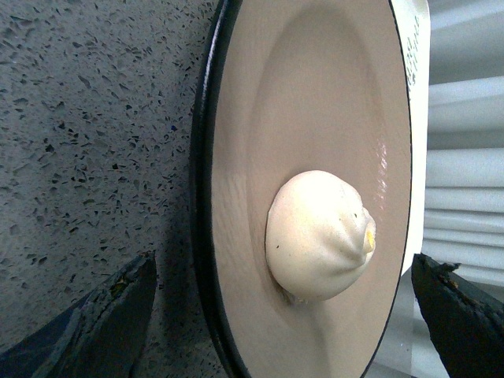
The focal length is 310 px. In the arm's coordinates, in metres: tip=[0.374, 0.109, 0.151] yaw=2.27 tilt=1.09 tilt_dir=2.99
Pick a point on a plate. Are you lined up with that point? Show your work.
Plate: at (303, 92)
Spot straight below the gripper: (252, 260)
Error right in the picture: about 0.056 m
Error up in the picture: about 0.081 m
Picture right, in the arm's axes = (cos(yaw), sin(yaw)) = (cos(2.27), sin(2.27)) = (-0.644, 0.765)
Picture up, in the arm's axes = (-sin(yaw), cos(yaw)) = (-0.765, -0.644)
Move = error right * picture right + error up * picture up = 0.056 * (-0.644, 0.765) + 0.081 * (-0.765, -0.644) = (-0.098, -0.009) m
New position = tip + move = (0.374, 0.109) + (-0.098, -0.009) = (0.276, 0.100) m
Distance to move = sqrt((-0.098)^2 + (-0.009)^2) = 0.098 m
Lined up (within 0.02 m)? 0.098 >= 0.02, so no
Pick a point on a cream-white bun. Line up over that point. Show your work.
Cream-white bun: at (320, 230)
Spot straight below the gripper: (252, 260)
Error right in the picture: about 0.027 m
Error up in the picture: about 0.011 m
Picture right, in the arm's axes = (cos(yaw), sin(yaw)) = (cos(2.27), sin(2.27)) = (-0.644, 0.765)
Picture up, in the arm's axes = (-sin(yaw), cos(yaw)) = (-0.765, -0.644)
Move = error right * picture right + error up * picture up = 0.027 * (-0.644, 0.765) + 0.011 * (-0.765, -0.644) = (-0.026, 0.014) m
New position = tip + move = (0.374, 0.109) + (-0.026, 0.014) = (0.348, 0.123) m
Distance to move = sqrt((-0.026)^2 + 0.014^2) = 0.030 m
Lined up already (within 0.02 m)? 0.030 >= 0.02, so no
